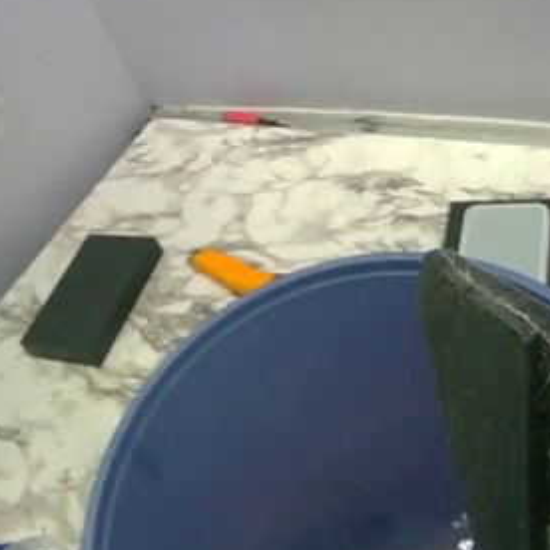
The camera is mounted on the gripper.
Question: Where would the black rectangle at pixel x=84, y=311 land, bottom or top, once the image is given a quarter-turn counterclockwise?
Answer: bottom

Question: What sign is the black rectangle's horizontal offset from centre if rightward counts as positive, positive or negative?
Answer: negative

